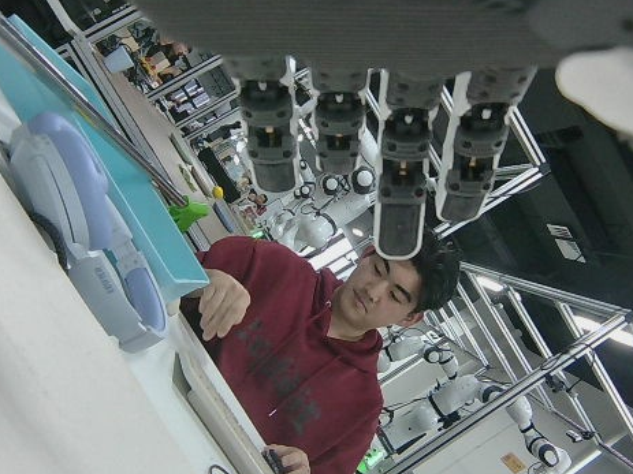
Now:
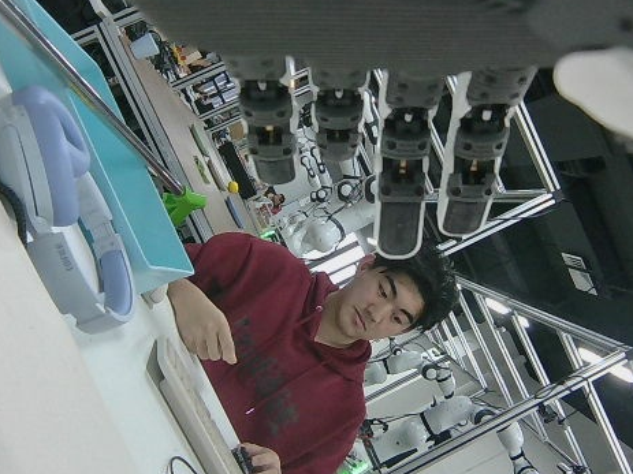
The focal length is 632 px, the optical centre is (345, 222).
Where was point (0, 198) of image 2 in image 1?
[38, 229]
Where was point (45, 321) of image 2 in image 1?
[98, 345]
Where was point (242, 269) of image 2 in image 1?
[247, 273]
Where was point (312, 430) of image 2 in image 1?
[333, 425]
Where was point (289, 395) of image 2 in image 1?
[307, 393]
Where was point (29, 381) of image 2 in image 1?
[98, 406]
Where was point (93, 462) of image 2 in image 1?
out of view
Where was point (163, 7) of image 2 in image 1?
on the gripper
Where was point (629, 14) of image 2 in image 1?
on the gripper
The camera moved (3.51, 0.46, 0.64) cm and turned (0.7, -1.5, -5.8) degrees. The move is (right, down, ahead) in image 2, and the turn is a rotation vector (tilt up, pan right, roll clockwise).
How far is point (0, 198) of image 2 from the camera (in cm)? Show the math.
Same point in image 1: (38, 229)
Lens distortion: small
Without the rotation = (38, 229) rotated by (-0.7, 1.5, 5.8) degrees = (59, 207)
Parallax in x = 59 - 0 = 59 px
Pixels from centre = 59 - 345 = -286 px
Depth = (focal length · move right - pixels from centre · move ahead) / parallax = (632 · 3.51 - (-286) · 0.64) / 59 = (2218.32 - (-183.04)) / 59 = 2401.36 / 59 = 40.7 cm
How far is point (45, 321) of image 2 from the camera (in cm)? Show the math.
Same point in image 1: (98, 345)
Lens distortion: small
Without the rotation = (98, 345) rotated by (-0.7, 1.5, 5.8) degrees = (105, 327)
Parallax in x = 105 - 45 = 60 px
Pixels from centre = 105 - 345 = -240 px
Depth = (focal length · move right - pixels from centre · move ahead) / parallax = (632 · 3.51 - (-240) · 0.64) / 60 = (2218.32 - (-153.6)) / 60 = 2371.92 / 60 = 39.5 cm
